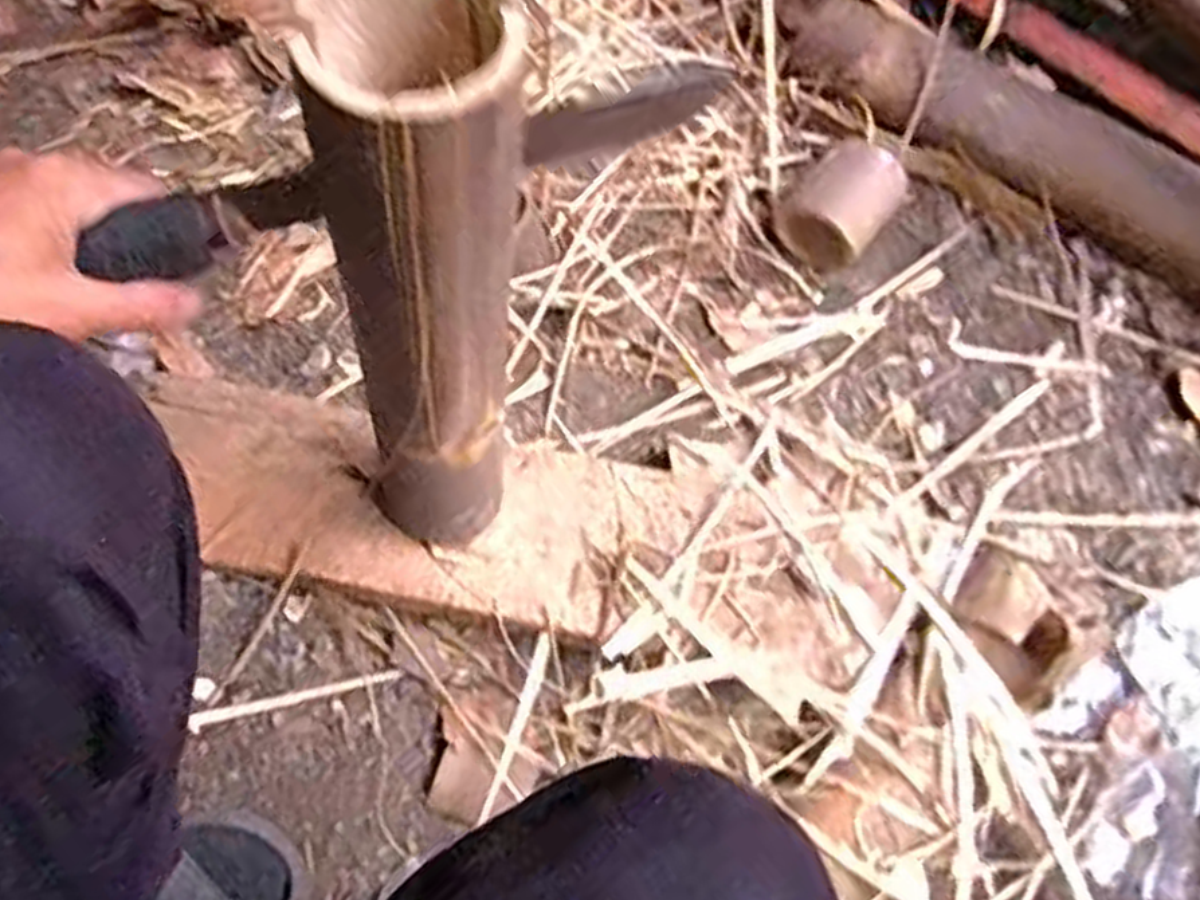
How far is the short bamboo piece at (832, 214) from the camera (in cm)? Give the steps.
Endpoints: (890, 151), (791, 255)
Physical span ~ 11.0 cm
Span in pixels = sqrt((890 - 791)**2 + (255 - 151)**2) = 144 px
Focal length ~ 1070 px
Depth = focal length * physical span / span in pixels = 1070 * 11.0 / 144 = 81.7 cm
